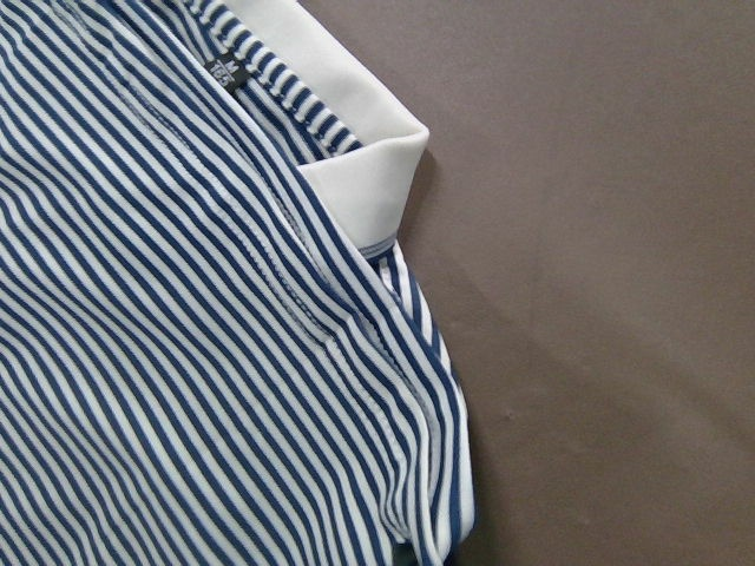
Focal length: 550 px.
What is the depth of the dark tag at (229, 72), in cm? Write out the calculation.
Real size ≈ 1.4 cm
Opposite edges: (216, 57), (240, 84)
Size in the image = √((240 - 216)² + (84 - 57)²) = 36 px
Depth = focal length · real size / size in the image = 550 · 1.4 / 36 = 21.4 cm
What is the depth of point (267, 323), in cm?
19.3
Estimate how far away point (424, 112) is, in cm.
19.8
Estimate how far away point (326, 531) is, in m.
0.18
